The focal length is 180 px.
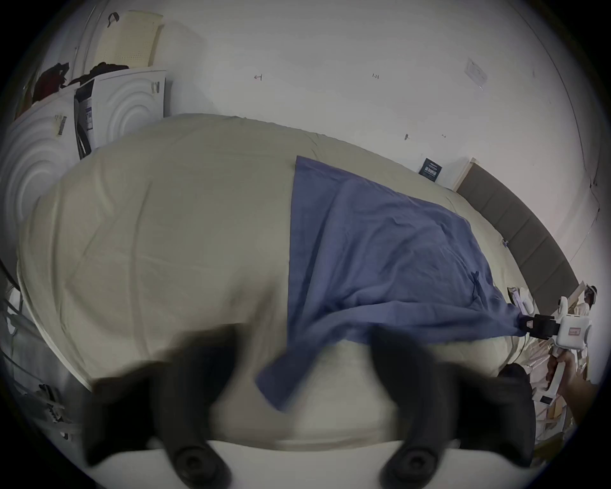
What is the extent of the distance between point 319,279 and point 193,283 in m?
0.145

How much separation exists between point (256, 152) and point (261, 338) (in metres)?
0.447

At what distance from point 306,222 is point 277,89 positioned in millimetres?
1007

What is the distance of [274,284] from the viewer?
7.81 inches

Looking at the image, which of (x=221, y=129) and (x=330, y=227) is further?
(x=221, y=129)

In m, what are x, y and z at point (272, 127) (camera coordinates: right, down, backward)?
(-0.158, -0.566, -0.740)

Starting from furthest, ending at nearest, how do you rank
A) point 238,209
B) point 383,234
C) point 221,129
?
point 221,129, point 383,234, point 238,209

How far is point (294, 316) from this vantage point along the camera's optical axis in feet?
0.588

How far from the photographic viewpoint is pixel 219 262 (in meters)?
0.197

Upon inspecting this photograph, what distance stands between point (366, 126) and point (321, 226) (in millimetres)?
998

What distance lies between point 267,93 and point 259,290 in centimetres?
112.4

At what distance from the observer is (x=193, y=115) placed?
71.9 cm

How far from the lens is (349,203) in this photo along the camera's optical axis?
346 mm

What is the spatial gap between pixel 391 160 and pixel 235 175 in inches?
37.79

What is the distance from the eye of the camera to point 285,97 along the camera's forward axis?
2.664 feet

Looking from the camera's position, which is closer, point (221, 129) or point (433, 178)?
point (221, 129)

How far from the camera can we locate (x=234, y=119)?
28.81 inches

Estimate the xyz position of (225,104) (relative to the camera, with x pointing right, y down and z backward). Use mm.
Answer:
(-496, -870, -823)

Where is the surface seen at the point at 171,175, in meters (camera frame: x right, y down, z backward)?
(-0.272, -0.142, -0.284)

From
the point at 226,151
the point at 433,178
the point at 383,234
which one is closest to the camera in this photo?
the point at 383,234

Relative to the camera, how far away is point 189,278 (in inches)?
6.79

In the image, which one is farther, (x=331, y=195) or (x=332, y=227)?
(x=331, y=195)

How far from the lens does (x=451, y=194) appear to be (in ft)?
2.856
